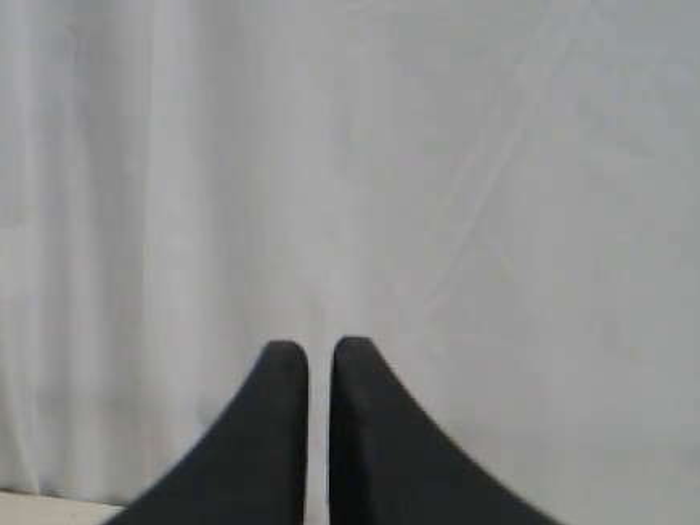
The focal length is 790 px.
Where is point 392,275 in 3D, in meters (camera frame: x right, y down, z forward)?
(0.039, 0.011, 0.728)

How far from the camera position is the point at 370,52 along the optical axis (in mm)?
691

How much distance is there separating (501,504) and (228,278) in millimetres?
704

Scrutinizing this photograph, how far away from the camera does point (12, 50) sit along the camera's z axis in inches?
30.45

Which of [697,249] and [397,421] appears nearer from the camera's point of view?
[397,421]

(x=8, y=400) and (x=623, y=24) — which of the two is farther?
(x=8, y=400)

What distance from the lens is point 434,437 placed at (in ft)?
0.293

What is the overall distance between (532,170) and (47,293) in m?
0.504

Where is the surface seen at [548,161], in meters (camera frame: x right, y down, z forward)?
(0.166, -0.085, 0.675)

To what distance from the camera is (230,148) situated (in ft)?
2.422

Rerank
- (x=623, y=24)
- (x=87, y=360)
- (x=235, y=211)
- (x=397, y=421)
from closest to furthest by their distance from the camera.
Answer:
(x=397, y=421), (x=623, y=24), (x=235, y=211), (x=87, y=360)

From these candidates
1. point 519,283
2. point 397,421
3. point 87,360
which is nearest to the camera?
point 397,421

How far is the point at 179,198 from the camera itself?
76.1 centimetres

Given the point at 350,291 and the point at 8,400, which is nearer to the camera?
the point at 350,291

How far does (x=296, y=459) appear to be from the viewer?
86 millimetres

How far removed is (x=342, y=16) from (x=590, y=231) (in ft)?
0.921

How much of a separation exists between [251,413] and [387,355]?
0.658m

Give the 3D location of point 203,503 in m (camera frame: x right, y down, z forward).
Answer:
(-0.013, 0.022, 0.072)

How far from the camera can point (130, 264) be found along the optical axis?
788 mm

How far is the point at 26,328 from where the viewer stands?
32.82 inches

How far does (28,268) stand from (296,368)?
78.6 centimetres

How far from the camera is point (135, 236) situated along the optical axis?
78.1 centimetres

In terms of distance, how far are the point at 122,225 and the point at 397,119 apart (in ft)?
0.974
